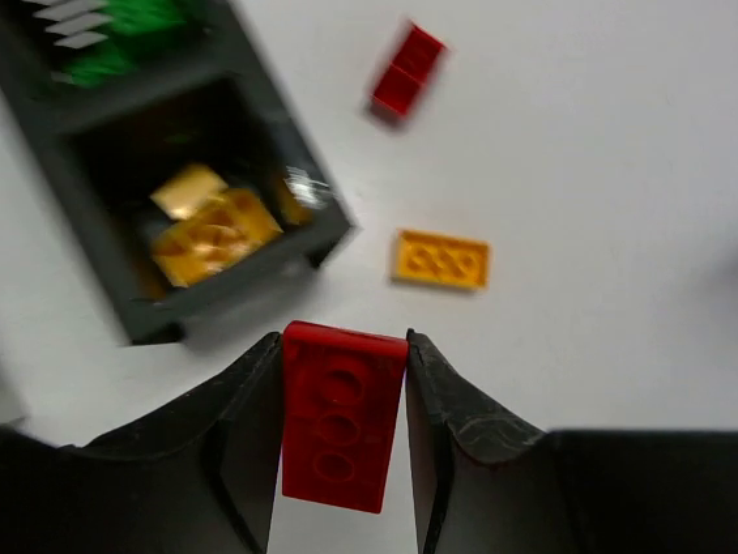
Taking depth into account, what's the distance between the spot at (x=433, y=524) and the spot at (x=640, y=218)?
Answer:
0.395 m
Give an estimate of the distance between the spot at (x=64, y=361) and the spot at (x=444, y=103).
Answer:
0.314 m
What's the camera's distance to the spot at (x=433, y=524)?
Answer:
0.083 m
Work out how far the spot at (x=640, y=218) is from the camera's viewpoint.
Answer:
0.409 m
